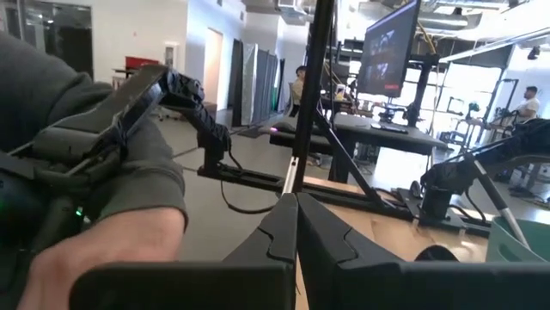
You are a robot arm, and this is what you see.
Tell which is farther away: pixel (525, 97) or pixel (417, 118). pixel (525, 97)
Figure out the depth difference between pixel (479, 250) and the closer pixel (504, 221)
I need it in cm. 12.4
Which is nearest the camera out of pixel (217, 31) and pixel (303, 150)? pixel (303, 150)
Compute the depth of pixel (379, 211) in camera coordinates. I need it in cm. 69.6
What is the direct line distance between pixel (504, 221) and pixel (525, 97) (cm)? 550.2
